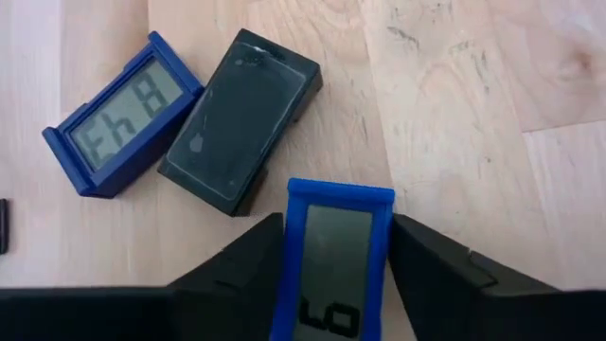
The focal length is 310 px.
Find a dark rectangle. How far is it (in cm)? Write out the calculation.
Location: (266, 80)
Edge pixels: (197, 195), (286, 49)
Size in pixels = √((286 - 197)² + (195 - 49)²) = 171 px
Physical size ≈ 5.6 cm
Depth = focal length × physical size / size in pixels = 310 × 5.6 / 171 = 10.2 cm
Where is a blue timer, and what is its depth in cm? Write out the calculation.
Location: (115, 136)
Edge pixels: (67, 175), (186, 66)
Size in pixels = √((186 - 67)² + (175 - 66)²) = 161 px
Physical size ≈ 5.8 cm
Depth = focal length × physical size / size in pixels = 310 × 5.8 / 161 = 11.2 cm
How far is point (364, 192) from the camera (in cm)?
9.2
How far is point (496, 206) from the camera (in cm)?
9.3
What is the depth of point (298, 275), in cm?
9.2
